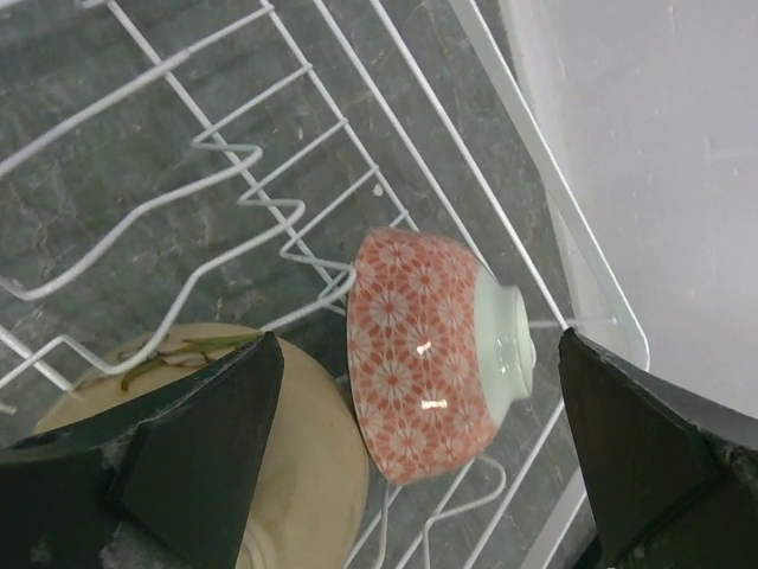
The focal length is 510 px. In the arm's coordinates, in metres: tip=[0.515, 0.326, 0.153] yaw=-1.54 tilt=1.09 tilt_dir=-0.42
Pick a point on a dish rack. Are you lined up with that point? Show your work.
Dish rack: at (295, 228)
Where the gripper would land if lowered straight down: (244, 328)
Gap right in the image ≈ 0.026 m
Gap up in the image ≈ 0.052 m
Image right, in the arm's axes = (cos(yaw), sin(yaw)) = (cos(-1.54), sin(-1.54)) = (0.031, -1.000)
Image up, in the arm's axes = (-sin(yaw), cos(yaw)) = (1.000, 0.031)
Move = gap right × image right + gap up × image up = 0.026 × (0.031, -1.000) + 0.052 × (1.000, 0.031) = (0.053, -0.024) m
New position = tip + move = (0.515, 0.326) + (0.053, -0.024) = (0.568, 0.302) m
Distance to move = √(0.053² + (-0.024)²) = 0.058 m
Lined up (within 0.02 m)? 0.058 ≥ 0.02, so no
